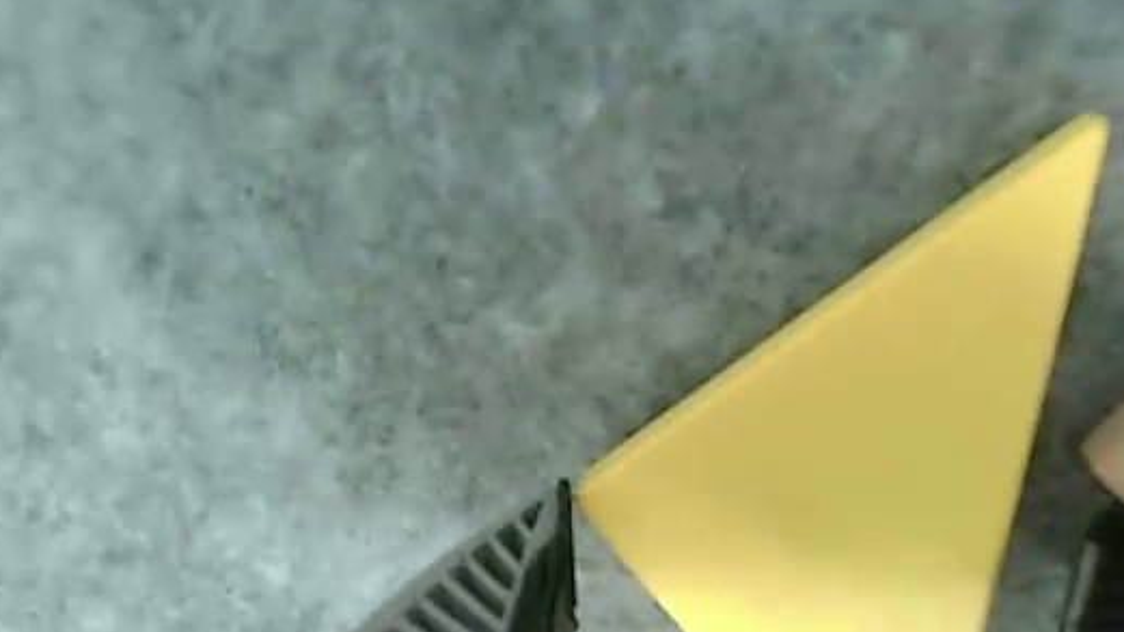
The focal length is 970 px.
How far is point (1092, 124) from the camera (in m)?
0.112
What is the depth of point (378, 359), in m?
0.140
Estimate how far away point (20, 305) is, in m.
0.145
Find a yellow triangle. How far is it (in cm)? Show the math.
Position in the image: (870, 499)
Opposite edges: (663, 415), (1016, 504)
Size in the image = √((1016 − 663)² + (504 − 415)²) = 364 px
Actual size ≈ 4.7 cm
Depth = focal length × actual size ÷ size in the image = 970 × 4.7 ÷ 364 = 12.5 cm
